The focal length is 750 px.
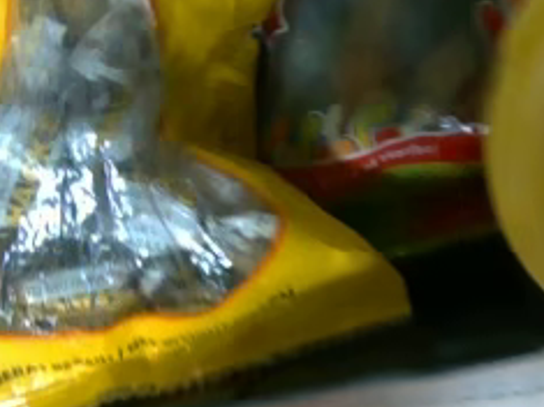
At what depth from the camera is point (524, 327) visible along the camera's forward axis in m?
0.128

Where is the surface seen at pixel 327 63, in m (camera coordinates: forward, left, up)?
(0.189, -0.014, 0.035)

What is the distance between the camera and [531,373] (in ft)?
0.651

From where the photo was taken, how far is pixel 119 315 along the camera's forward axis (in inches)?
6.13

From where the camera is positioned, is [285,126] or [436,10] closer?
[436,10]

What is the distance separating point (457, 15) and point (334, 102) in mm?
36

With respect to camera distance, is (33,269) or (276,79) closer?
(33,269)

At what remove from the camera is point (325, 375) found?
142 millimetres

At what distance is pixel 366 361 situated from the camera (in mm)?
143

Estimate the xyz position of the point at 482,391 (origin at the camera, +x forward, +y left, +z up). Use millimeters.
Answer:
(204, -59, -53)

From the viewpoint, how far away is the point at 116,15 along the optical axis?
0.157 meters

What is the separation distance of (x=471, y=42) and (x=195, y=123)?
2.69 inches

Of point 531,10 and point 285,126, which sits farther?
point 285,126

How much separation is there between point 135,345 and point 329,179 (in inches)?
2.44

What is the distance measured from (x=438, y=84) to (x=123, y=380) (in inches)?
3.74

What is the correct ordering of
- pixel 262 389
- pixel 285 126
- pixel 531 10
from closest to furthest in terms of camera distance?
pixel 531 10 < pixel 262 389 < pixel 285 126

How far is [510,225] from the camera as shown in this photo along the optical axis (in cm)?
9.0

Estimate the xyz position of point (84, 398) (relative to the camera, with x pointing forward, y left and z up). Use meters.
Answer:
(0.157, 0.037, -0.039)

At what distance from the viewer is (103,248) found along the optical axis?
0.518 feet

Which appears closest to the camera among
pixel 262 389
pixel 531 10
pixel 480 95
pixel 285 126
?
pixel 531 10

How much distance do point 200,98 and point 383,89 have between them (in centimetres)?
4.4

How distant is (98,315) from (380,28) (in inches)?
3.61

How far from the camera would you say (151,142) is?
0.533 feet
